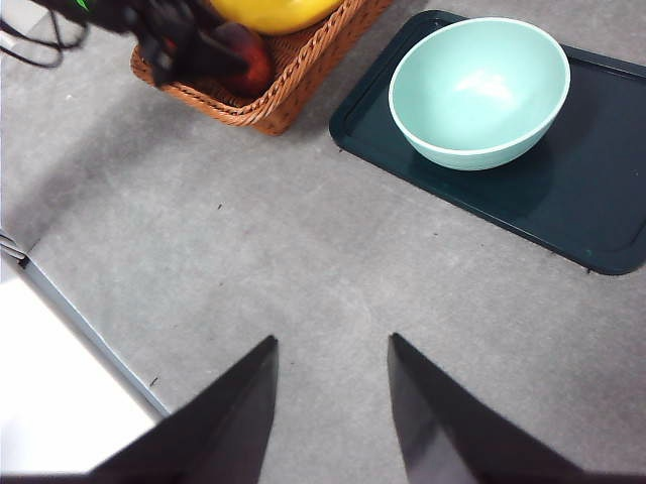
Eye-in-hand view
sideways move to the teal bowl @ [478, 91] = 12 cm to the right
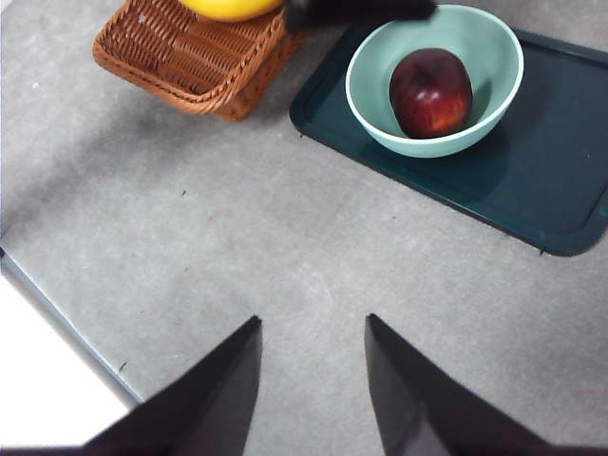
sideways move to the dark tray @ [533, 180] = 16 cm to the right
